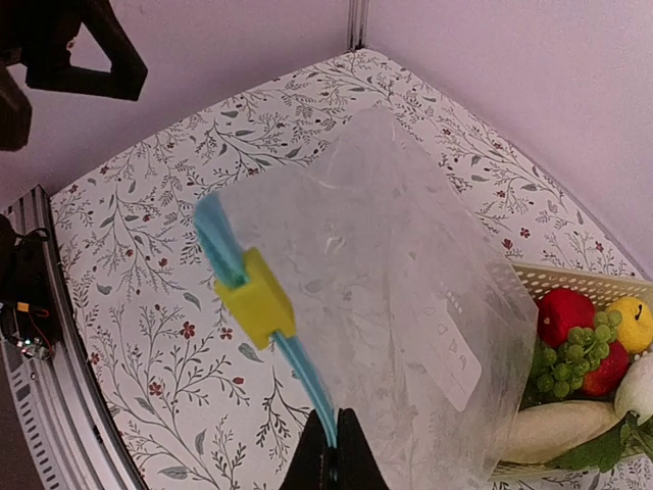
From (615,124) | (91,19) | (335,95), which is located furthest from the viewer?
(335,95)

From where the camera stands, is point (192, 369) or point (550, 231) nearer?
point (192, 369)

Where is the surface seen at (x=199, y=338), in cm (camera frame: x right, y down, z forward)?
(-14.2, 10.5, 35.8)

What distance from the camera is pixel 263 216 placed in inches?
17.43

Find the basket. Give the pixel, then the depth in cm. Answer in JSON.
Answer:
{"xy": [531, 273], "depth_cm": 32.2}

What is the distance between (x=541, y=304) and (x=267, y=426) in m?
0.326

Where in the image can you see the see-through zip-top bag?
[408, 296]

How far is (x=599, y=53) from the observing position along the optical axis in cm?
33.1

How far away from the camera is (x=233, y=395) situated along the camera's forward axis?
327mm

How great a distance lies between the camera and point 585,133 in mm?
419

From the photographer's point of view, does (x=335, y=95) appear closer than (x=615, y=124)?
No

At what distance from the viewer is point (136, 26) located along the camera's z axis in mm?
414

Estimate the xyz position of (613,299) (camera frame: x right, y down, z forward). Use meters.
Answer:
(0.367, 0.072, 0.339)

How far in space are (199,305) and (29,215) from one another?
1.261ft

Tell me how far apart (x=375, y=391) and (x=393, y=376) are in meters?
0.025

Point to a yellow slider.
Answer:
[255,298]

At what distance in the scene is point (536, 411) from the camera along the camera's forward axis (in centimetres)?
26.9

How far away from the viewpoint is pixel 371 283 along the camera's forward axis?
402 mm

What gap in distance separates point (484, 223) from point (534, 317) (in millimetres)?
176

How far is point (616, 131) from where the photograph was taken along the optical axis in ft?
1.215
